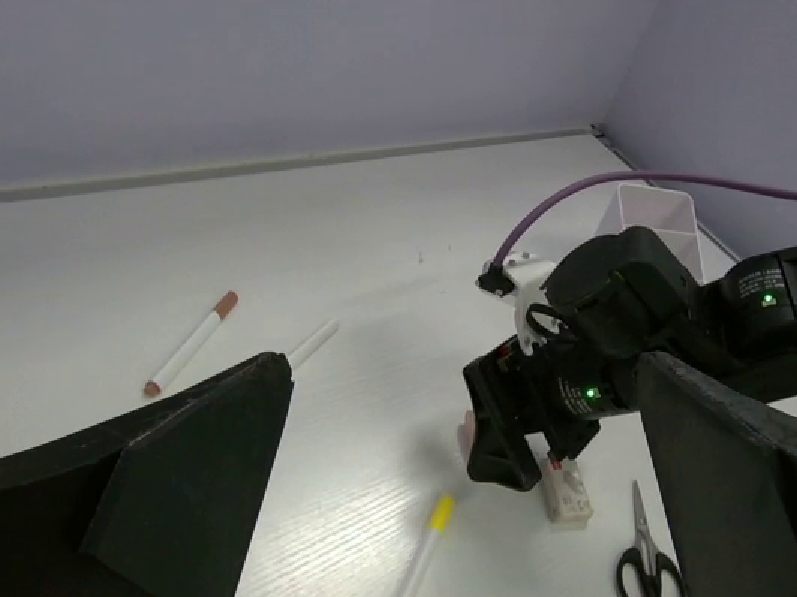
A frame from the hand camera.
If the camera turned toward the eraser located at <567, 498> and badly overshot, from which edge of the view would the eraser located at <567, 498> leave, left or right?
left
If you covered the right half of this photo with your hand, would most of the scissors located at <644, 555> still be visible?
no
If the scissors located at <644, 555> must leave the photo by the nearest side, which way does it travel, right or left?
right
